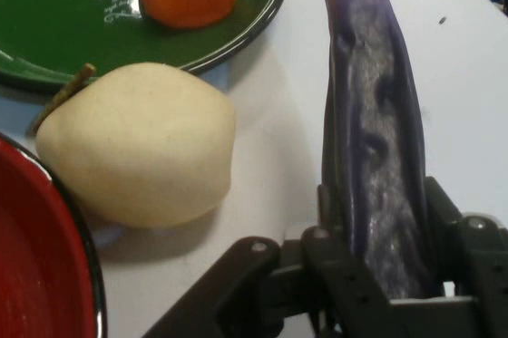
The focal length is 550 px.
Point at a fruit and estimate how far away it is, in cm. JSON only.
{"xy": [137, 142], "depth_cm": 22.8}
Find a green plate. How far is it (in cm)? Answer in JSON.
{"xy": [258, 4], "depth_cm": 34.1}
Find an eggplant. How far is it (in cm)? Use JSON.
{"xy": [373, 130], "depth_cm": 17.5}
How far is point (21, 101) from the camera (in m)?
0.308
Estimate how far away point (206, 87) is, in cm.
25.9
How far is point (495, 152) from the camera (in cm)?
31.5
